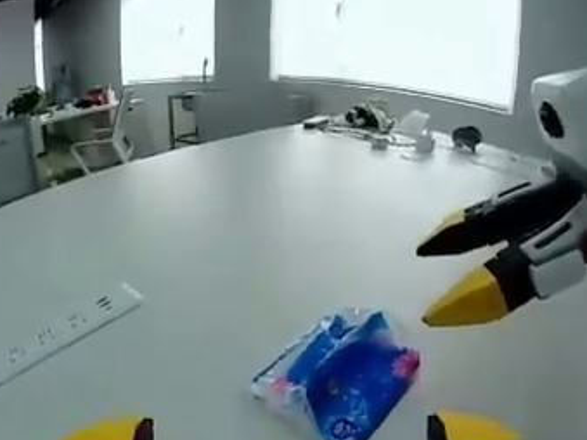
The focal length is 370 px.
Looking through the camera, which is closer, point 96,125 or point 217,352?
point 217,352

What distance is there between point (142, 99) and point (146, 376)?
3.587 meters

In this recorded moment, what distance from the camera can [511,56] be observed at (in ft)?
5.553

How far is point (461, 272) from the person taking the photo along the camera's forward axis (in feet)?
1.558

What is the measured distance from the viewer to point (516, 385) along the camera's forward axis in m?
0.282

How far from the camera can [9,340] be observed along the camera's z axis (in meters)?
0.302

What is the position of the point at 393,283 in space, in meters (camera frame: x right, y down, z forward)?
(0.128, 0.079, 0.448)

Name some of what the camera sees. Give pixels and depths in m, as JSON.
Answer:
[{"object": "flat white power strip", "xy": [37, 350], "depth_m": 0.297}, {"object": "white table", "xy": [245, 229], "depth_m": 0.575}]

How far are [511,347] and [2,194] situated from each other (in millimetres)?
1581

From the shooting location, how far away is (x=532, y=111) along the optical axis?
1.692 metres

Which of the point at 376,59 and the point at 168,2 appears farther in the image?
the point at 168,2

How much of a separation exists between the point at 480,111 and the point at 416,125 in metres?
0.768

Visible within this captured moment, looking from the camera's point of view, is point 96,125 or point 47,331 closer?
point 47,331

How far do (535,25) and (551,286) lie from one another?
2.149 m

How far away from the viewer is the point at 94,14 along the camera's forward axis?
12.937 ft

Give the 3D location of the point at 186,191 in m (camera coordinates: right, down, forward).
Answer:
(-0.221, -0.062, 0.734)

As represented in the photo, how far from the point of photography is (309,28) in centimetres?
241.9

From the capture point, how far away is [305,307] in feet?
1.298
